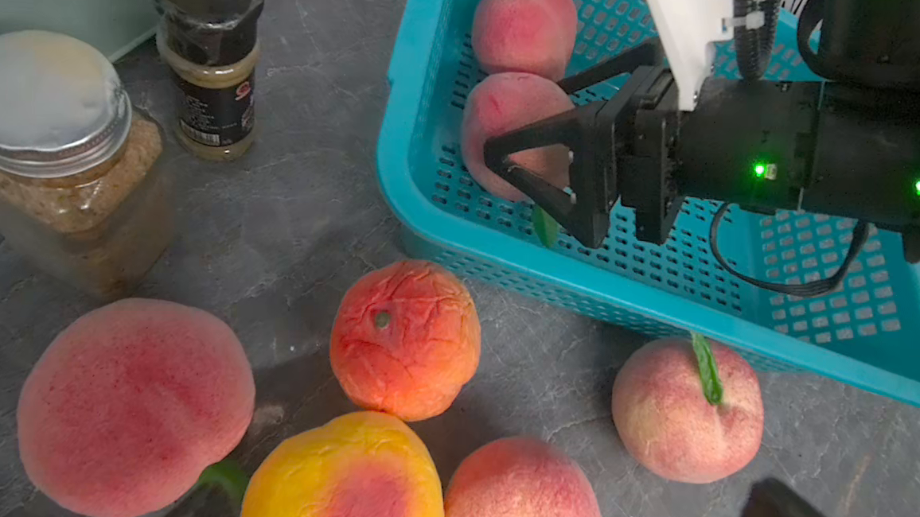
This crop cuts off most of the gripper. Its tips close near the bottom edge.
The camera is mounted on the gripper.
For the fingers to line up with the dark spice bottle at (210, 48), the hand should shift 11.1 centimeters left.
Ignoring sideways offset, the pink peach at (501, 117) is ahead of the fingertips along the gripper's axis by 22.0 centimeters.
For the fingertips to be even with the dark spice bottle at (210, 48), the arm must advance 15.4 centimeters.
